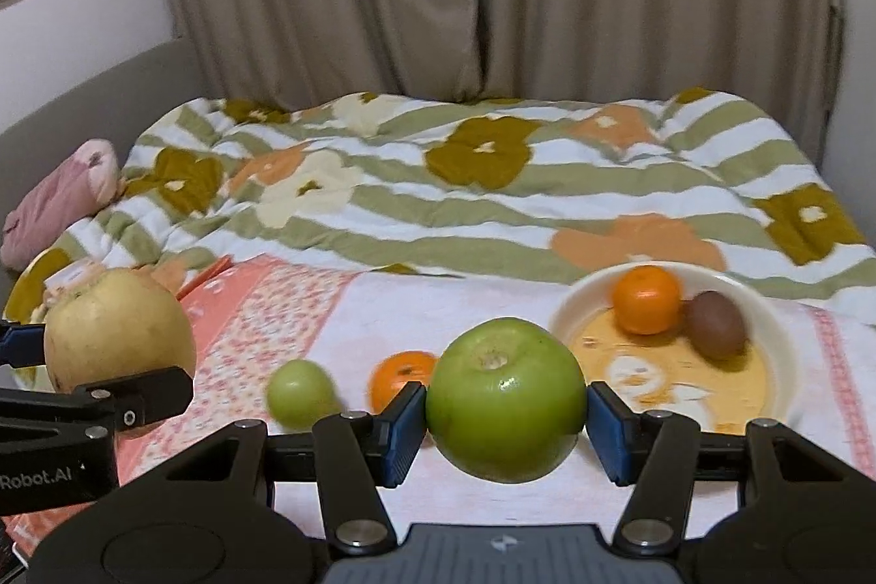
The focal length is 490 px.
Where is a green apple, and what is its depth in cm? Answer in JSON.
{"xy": [504, 397], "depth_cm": 12.2}
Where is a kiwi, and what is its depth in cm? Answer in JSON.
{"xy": [714, 324], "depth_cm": 34.5}
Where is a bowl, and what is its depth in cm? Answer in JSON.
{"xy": [778, 333], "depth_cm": 34.1}
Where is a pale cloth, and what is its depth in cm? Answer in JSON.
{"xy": [441, 315], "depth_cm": 42.7}
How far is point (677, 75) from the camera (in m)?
1.264
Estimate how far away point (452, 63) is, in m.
1.219
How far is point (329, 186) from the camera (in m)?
1.004
